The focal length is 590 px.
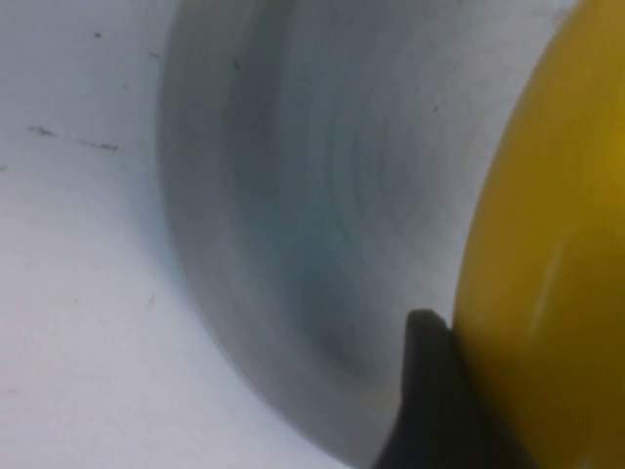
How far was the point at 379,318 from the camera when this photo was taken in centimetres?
18.7

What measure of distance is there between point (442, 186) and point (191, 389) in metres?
0.102

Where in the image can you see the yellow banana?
(547, 275)

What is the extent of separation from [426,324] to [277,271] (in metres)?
0.076

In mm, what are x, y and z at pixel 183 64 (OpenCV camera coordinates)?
(-35, -50, 164)

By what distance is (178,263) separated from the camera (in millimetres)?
178

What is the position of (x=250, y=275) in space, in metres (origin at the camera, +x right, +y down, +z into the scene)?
(-0.018, 0.008, 0.180)

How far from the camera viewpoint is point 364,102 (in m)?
0.174

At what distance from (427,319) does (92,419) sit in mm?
130

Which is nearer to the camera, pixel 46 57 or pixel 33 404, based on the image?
pixel 46 57

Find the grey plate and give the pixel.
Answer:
[293, 195]

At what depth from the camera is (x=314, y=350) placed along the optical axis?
0.188 m

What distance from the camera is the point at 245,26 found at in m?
0.163

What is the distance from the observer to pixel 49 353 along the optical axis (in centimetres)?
18.8

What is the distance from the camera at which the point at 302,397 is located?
19.0 cm

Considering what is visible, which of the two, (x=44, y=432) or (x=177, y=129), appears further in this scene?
(x=44, y=432)

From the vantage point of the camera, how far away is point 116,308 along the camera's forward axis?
0.182m

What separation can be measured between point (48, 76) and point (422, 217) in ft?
0.378

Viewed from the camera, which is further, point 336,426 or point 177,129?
point 336,426
